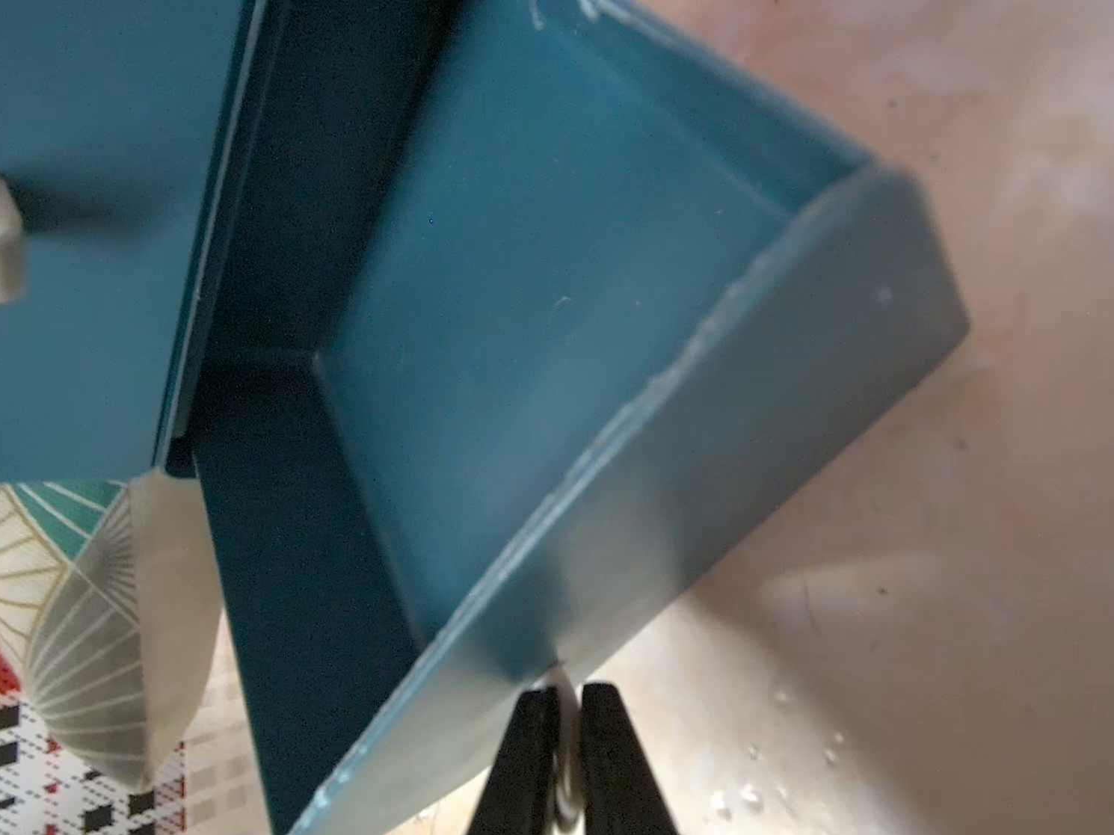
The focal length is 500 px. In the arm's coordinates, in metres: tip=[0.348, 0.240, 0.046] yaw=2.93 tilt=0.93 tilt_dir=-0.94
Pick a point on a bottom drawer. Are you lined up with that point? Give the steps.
Bottom drawer: at (540, 312)
Spot straight below the gripper: (671, 681)
Gap right in the image ≈ -0.022 m
Gap up in the image ≈ 0.084 m
Image right, in the arm's axes = (cos(yaw), sin(yaw)) = (cos(2.93), sin(2.93)) = (-0.978, 0.210)
Image up, in the arm's axes = (-sin(yaw), cos(yaw)) = (-0.210, -0.978)
Move = gap right * image right + gap up * image up = -0.022 * (-0.978, 0.210) + 0.084 * (-0.210, -0.978) = (0.004, -0.087) m
Target = tip + move = (0.348, 0.240) + (0.004, -0.087) = (0.352, 0.153) m
Length of the move = sqrt(0.004^2 + (-0.087)^2) = 0.087 m
Lined up (within 0.02 m)? 0.087 >= 0.02, so no
